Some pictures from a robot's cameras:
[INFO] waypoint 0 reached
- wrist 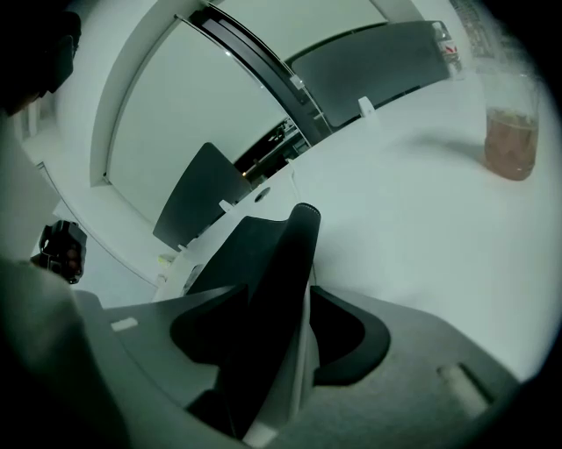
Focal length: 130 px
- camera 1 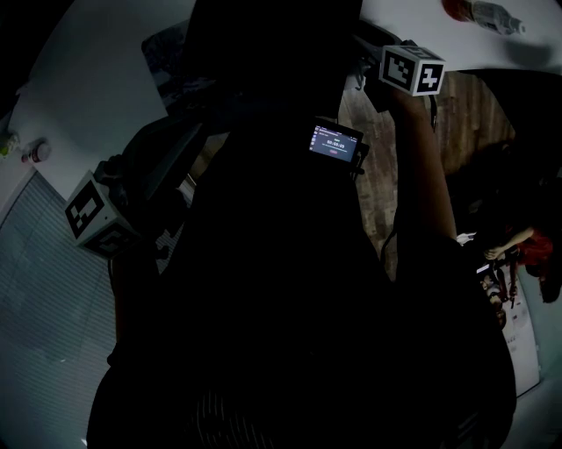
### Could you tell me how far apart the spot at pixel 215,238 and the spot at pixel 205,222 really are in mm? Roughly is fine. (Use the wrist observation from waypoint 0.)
247 mm

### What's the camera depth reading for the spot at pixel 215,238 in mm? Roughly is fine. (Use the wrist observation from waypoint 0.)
437 mm

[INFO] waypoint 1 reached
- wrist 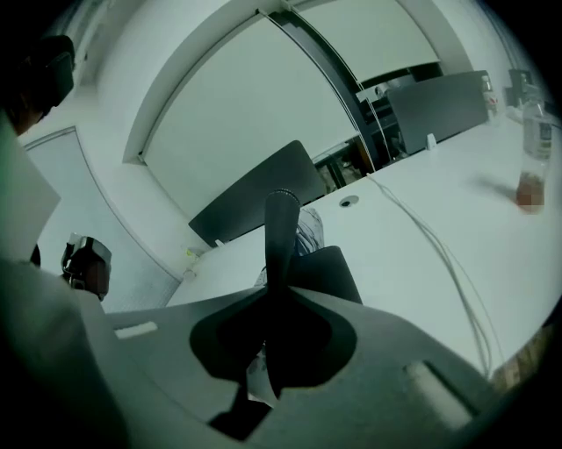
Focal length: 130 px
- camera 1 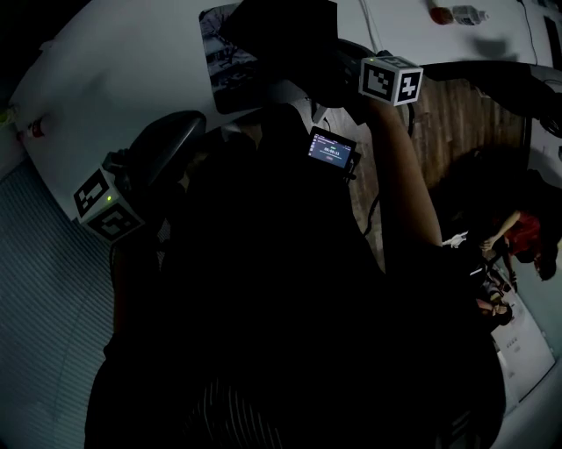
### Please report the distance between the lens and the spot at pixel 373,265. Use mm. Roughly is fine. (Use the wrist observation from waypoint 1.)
175 mm

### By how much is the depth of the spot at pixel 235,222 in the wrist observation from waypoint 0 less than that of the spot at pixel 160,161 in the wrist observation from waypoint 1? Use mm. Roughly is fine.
196 mm

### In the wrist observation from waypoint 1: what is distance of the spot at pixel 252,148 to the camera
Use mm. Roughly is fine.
558 mm

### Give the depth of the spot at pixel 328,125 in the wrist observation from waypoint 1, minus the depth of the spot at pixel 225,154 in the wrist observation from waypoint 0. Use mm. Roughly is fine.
-100 mm

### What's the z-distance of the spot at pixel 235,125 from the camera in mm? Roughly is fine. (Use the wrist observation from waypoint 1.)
503 mm

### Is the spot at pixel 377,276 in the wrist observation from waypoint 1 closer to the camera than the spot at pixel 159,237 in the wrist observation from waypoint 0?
yes

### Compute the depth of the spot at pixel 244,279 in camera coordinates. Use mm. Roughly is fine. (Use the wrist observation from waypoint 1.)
390 mm

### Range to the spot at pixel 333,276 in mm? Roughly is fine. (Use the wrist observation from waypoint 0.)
117 mm

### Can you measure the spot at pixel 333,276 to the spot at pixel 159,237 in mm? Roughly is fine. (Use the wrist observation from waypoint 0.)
1060 mm

